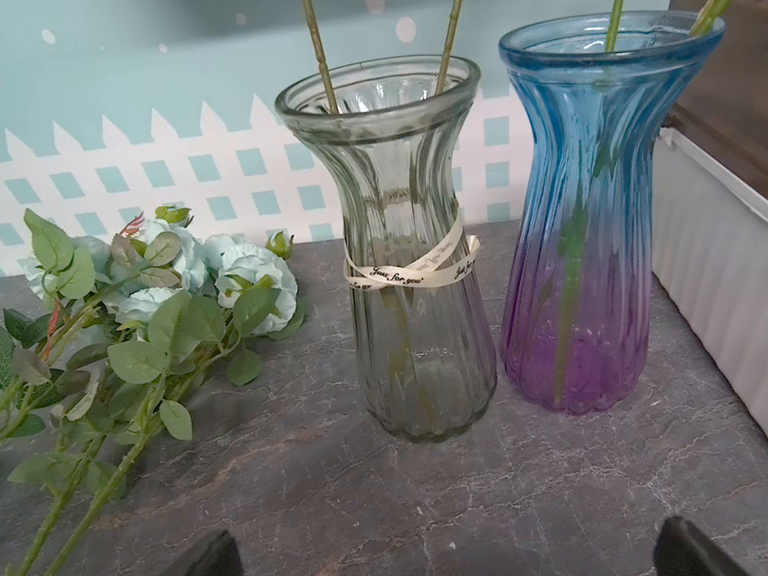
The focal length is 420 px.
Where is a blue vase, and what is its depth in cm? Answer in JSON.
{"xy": [595, 97], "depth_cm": 18.8}
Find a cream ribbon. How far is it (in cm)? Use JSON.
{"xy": [422, 274], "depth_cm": 23.2}
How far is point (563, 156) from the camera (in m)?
0.219
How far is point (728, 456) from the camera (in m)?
0.282
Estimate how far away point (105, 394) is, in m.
0.321
